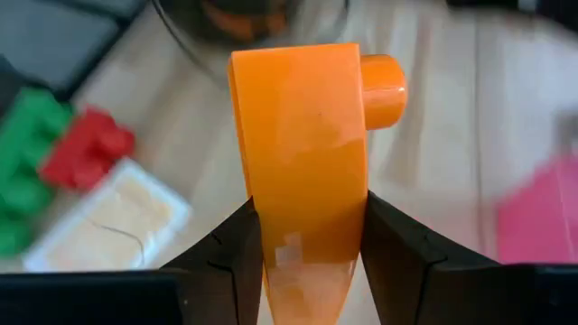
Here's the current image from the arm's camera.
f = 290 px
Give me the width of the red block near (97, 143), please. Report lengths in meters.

0.040m or so.

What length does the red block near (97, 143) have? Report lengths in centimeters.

It measures roughly 5.8cm.

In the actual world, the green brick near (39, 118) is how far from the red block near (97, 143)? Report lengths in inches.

It comes to 2.0in.

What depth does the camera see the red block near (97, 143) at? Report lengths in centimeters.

Around 21.9cm.

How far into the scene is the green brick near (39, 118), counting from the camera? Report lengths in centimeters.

About 22.1cm from the camera.

